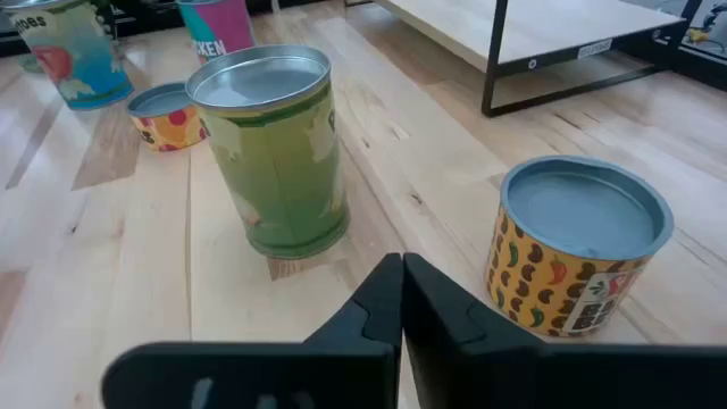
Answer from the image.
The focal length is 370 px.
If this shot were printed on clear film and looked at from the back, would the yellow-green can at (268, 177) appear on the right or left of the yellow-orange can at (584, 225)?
Right
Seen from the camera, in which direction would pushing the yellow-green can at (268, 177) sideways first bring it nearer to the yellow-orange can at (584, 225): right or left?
Right
